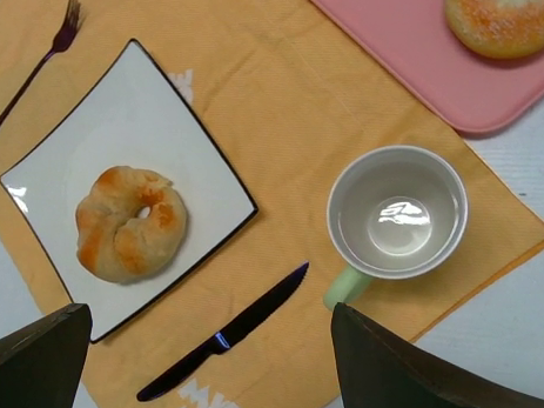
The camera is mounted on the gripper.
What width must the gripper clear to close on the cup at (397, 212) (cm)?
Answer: 8.2
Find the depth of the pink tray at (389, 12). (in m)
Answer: 0.373
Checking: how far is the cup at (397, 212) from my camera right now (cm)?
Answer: 36.2
